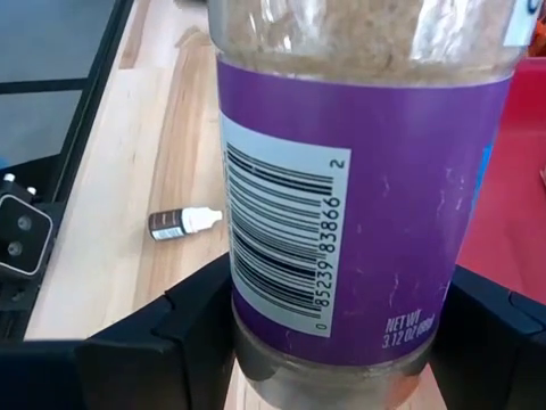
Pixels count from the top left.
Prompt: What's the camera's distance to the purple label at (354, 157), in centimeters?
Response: I'd say 5.0 cm.

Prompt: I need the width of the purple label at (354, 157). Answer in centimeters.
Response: Looks like 4.1 cm.

